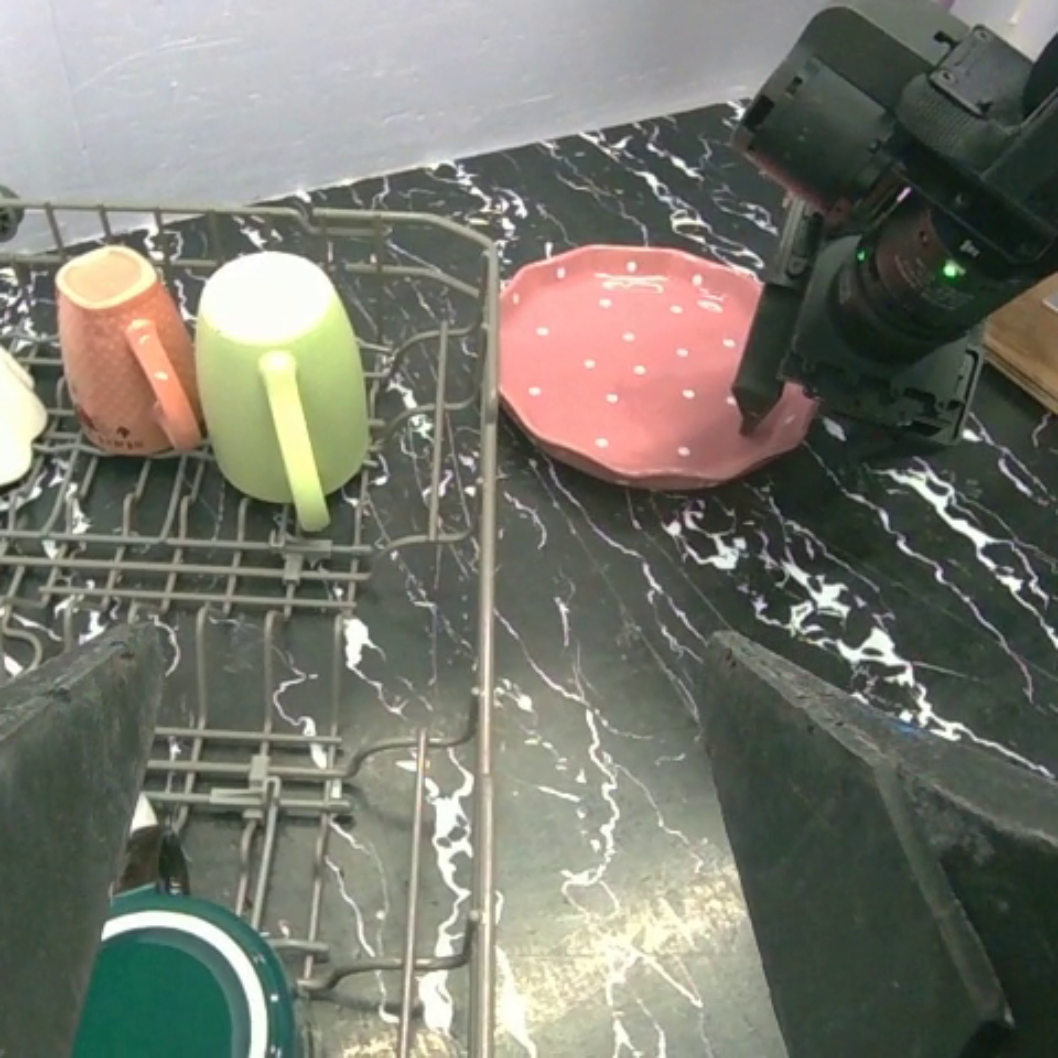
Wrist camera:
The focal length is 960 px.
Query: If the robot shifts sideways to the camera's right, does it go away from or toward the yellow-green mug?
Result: away from
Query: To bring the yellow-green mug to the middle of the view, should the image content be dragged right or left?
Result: right
